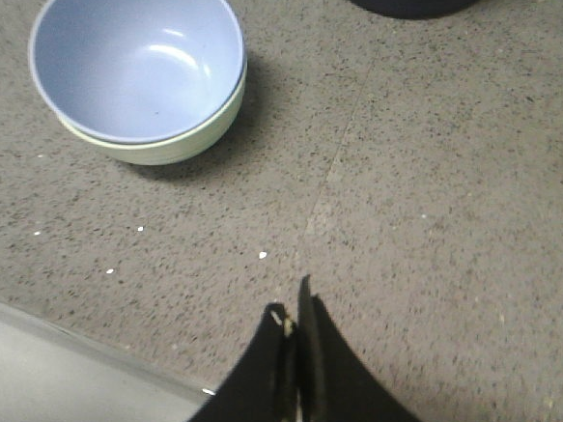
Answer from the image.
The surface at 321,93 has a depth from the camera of 0.370m.
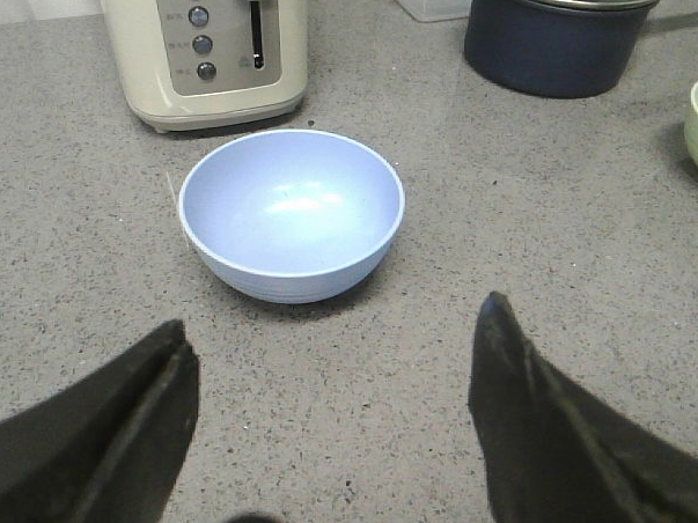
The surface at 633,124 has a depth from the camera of 0.499m.
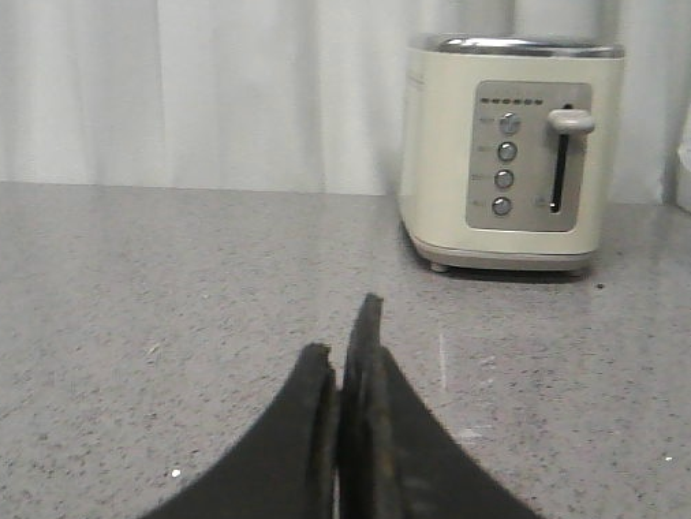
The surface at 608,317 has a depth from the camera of 0.461m.
